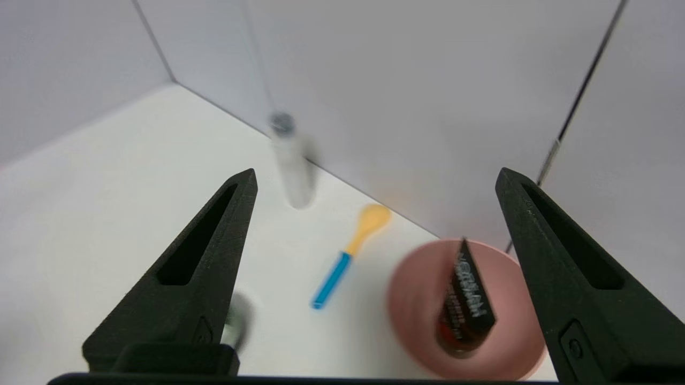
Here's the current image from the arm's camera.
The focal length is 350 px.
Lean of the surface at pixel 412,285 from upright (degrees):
29°
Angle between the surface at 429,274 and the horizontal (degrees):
61°
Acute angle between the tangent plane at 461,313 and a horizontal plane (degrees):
85°
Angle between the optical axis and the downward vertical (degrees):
43°
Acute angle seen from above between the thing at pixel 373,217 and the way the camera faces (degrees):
40°
